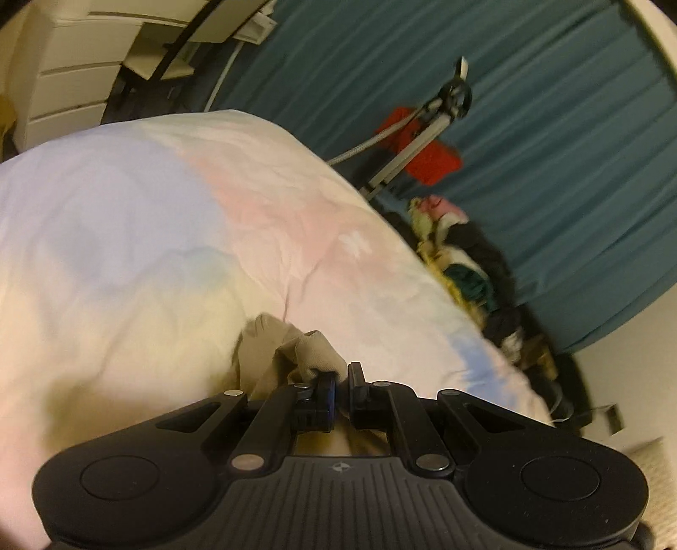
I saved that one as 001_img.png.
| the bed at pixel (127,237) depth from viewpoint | 0.8ft |
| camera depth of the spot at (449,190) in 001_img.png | 4.9ft |
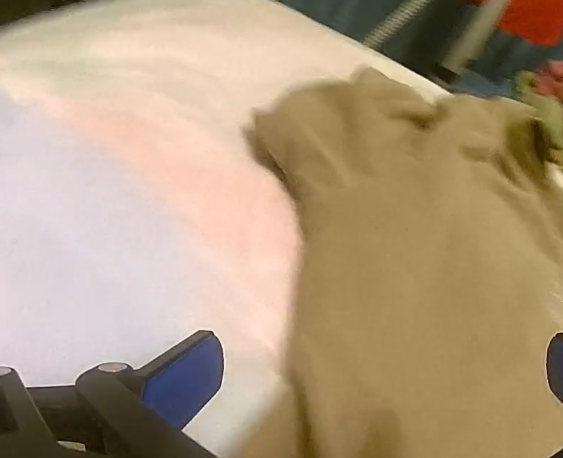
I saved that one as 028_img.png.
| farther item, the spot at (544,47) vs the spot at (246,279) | the spot at (544,47) |
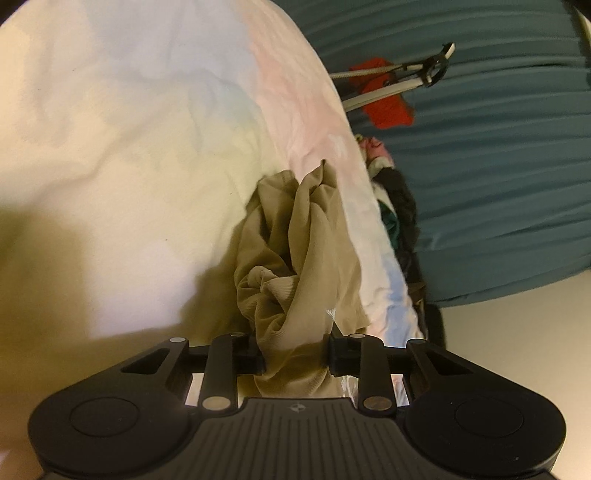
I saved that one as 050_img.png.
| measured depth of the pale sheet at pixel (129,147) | 0.4ft |
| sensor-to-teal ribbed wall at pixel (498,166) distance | 4.3ft |
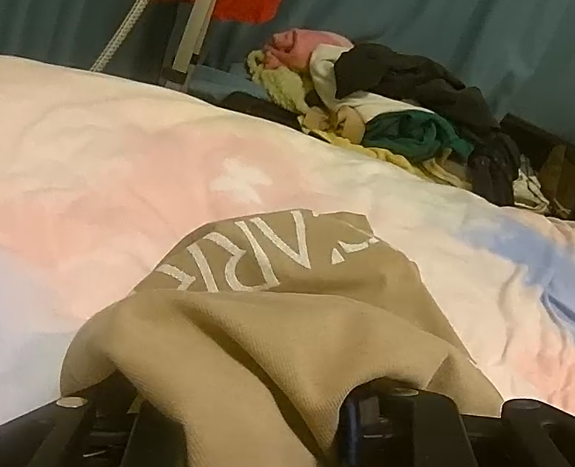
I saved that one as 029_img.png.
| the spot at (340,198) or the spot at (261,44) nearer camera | the spot at (340,198) |
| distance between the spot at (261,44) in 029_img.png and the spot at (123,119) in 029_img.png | 3.6ft |
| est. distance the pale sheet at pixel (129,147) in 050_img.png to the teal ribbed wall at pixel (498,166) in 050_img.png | 6.0ft |
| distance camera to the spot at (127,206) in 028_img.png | 0.9ft |
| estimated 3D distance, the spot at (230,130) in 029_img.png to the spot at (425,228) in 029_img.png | 0.8ft |
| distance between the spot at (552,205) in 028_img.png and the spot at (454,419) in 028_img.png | 0.8ft |
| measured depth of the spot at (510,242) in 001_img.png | 5.0ft |
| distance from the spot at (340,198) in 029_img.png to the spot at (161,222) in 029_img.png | 0.7ft |
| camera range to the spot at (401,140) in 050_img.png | 4.7ft |
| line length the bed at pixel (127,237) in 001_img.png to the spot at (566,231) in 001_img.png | 6.0ft |
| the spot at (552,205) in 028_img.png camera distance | 1.4ft |
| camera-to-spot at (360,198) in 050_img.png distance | 1.8ft |
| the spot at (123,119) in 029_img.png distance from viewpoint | 1.6ft |
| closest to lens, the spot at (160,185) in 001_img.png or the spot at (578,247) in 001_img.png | the spot at (160,185) in 001_img.png |
